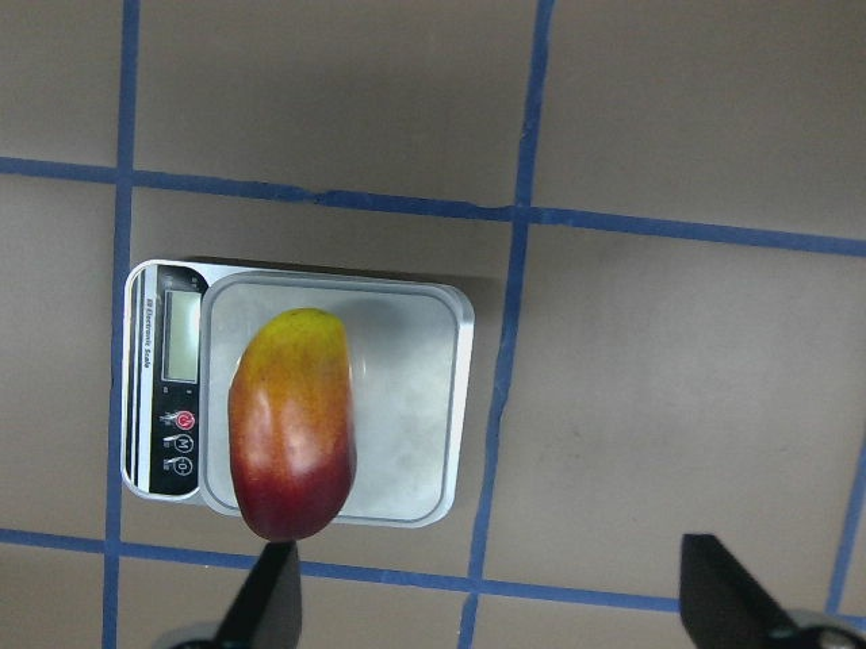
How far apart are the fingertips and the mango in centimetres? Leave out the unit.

16.1

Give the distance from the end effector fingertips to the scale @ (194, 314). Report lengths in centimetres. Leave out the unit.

26.7

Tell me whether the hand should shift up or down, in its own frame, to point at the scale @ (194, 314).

up

